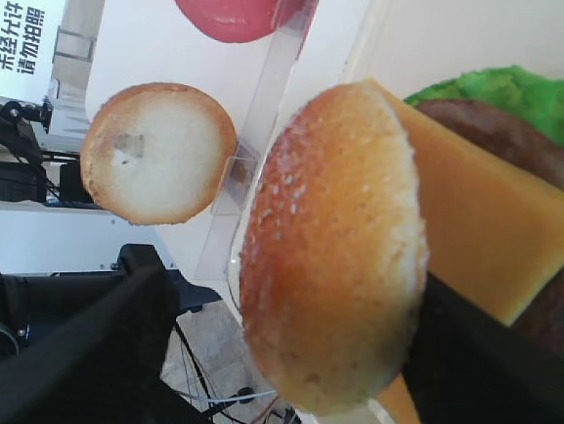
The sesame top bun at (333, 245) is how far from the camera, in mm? The sesame top bun at (333, 245) appears at a camera distance of 97 mm.
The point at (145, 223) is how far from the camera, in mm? The point at (145, 223) appears at a camera distance of 309 mm.
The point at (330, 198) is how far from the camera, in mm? The point at (330, 198) appears at a camera distance of 99 mm.
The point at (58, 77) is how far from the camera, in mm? The point at (58, 77) appears at a camera distance of 3045 mm.
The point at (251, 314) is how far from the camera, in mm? The point at (251, 314) appears at a camera distance of 109 mm.
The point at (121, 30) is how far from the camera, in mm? The point at (121, 30) appears at a camera distance of 546 mm.
